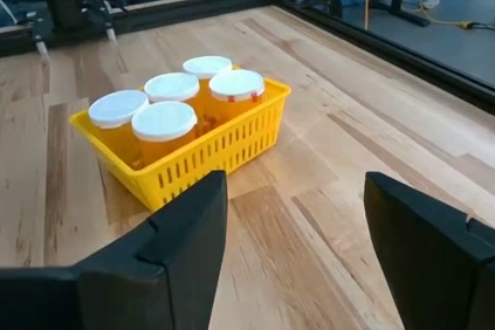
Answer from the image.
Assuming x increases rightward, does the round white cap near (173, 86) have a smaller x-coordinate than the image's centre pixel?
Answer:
yes
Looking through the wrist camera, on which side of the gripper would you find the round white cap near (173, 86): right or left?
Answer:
left
